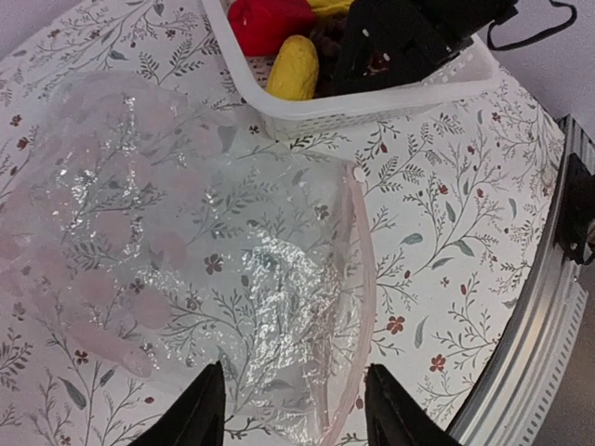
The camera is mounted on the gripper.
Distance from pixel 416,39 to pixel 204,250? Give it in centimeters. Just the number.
21.8
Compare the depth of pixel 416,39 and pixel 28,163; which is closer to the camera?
pixel 416,39
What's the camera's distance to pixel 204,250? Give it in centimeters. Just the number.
25.6
